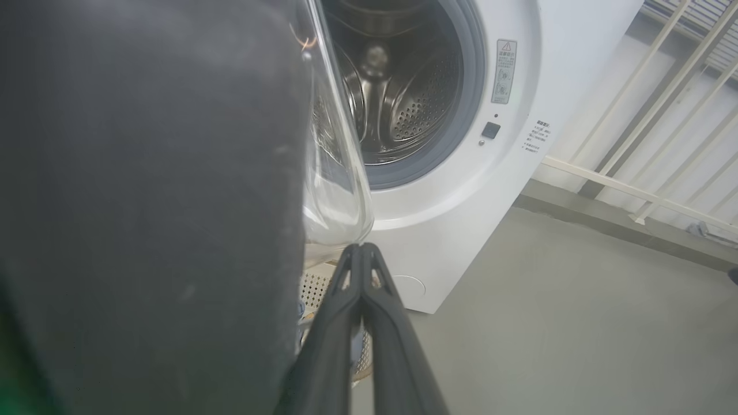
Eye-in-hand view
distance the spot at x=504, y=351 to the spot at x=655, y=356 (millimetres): 513
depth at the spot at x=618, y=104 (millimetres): 1099
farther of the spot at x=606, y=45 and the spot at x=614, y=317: spot at x=614, y=317
